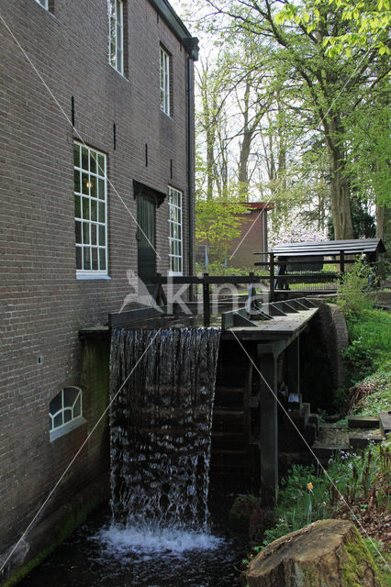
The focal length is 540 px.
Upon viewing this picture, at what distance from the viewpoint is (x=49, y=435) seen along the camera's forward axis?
20.3 feet

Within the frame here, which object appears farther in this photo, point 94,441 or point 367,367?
point 367,367

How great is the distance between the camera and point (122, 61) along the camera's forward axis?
8.87 metres

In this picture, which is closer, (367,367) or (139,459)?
(139,459)

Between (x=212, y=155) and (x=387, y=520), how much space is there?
1112 inches

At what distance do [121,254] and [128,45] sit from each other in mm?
3535

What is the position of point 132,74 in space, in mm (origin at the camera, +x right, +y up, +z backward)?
(-1062, 3699, -9094)

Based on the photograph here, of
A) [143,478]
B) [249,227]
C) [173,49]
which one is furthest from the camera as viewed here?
[249,227]

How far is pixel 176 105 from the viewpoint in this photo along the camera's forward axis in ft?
38.4

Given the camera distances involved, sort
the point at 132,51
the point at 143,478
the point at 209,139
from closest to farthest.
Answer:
1. the point at 143,478
2. the point at 132,51
3. the point at 209,139

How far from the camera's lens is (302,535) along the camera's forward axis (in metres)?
3.03

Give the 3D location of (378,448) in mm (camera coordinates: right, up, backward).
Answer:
(2157, -1833, -6340)

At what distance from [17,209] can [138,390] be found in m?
2.70

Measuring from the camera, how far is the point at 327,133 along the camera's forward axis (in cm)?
2059

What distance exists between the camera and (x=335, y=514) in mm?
4602

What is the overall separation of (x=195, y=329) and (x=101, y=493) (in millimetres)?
2793

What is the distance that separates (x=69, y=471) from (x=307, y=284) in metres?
13.6

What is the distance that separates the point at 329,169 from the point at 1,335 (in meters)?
24.1

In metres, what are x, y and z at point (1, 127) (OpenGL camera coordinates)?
(-1.91, 1.63, -5.31)

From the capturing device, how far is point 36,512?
19.1ft

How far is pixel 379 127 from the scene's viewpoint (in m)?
17.7

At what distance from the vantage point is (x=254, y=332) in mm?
6348
